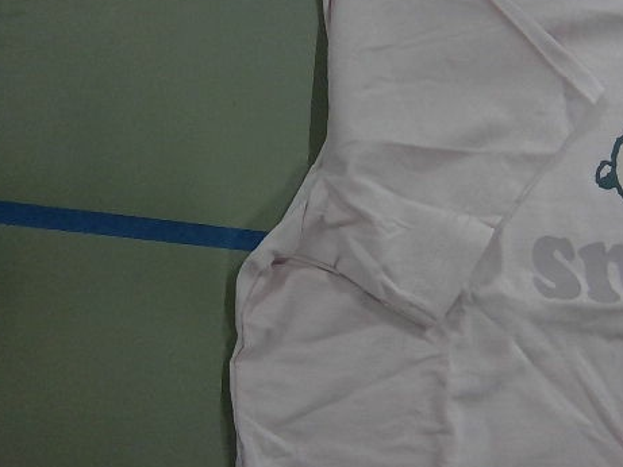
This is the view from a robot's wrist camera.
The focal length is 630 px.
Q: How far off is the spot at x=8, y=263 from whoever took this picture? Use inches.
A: 10.7 inches.
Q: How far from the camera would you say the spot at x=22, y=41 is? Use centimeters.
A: 28.9 centimeters.
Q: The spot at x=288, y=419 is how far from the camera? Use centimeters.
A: 28.3 centimeters.
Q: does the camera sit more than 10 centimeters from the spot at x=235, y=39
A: Yes.
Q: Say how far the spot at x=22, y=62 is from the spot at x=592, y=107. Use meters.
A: 0.294 meters.
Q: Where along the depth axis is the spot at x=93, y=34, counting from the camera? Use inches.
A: 11.7 inches.
